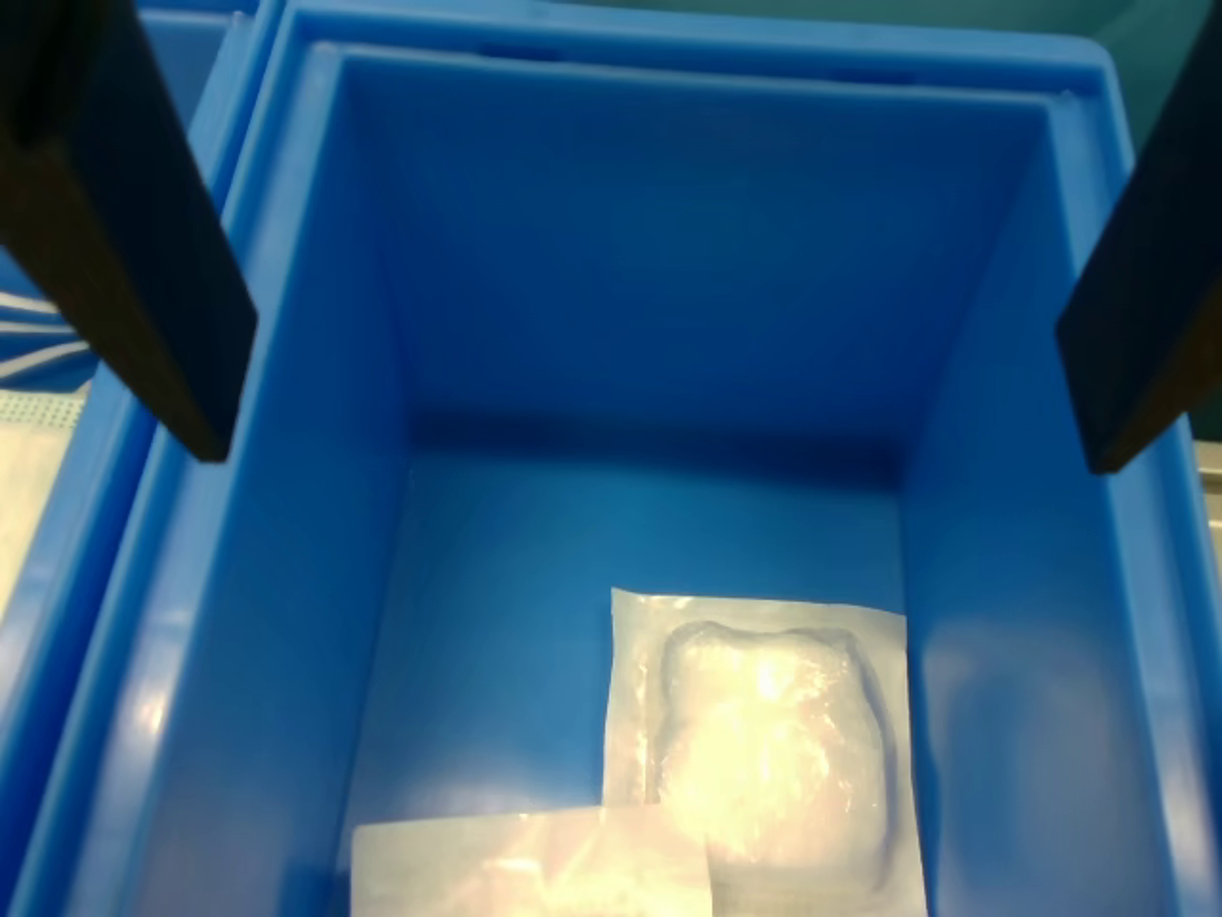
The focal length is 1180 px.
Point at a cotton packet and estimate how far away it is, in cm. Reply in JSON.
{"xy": [757, 715], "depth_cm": 24.0}
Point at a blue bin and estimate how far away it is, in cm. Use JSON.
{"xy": [642, 300], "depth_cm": 26.0}
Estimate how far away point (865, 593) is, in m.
0.289
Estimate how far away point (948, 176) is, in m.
0.224
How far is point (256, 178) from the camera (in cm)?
19.3
